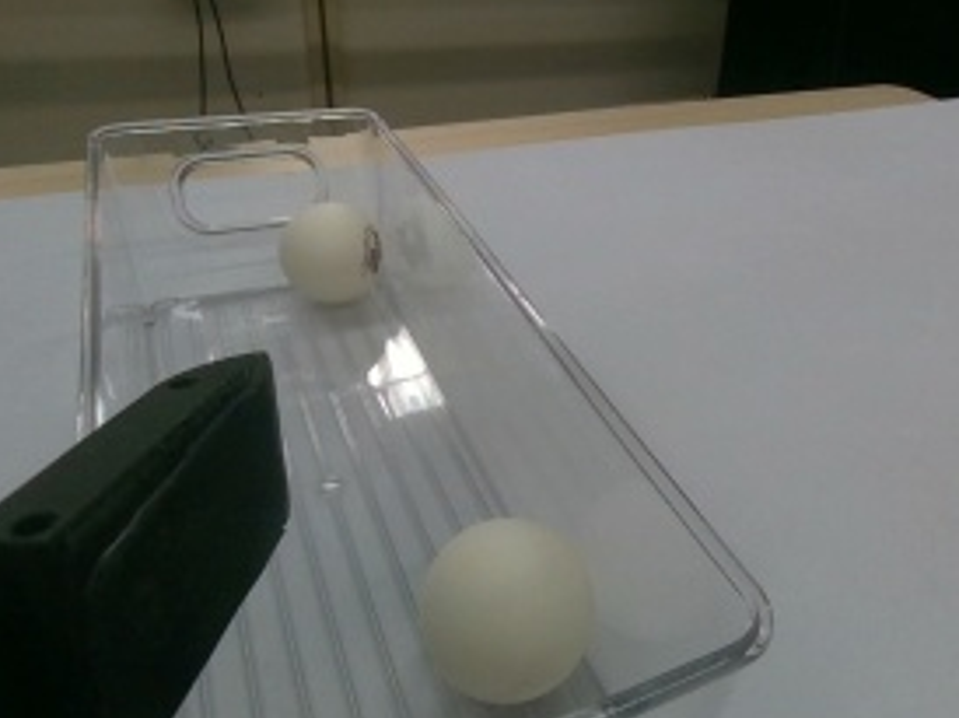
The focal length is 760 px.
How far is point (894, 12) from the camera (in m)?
1.325
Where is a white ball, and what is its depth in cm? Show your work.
Location: (505, 593)
Endpoints: (507, 520), (507, 702)
Span in the image = 702 − 520 = 182 px
Actual span ≈ 3.8 cm
Distance = focal length × actual span / span in the image = 760 × 3.8 / 182 = 15.9 cm
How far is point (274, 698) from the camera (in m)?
0.181
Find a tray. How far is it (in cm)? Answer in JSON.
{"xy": [453, 429], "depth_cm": 26.0}
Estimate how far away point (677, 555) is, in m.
0.146
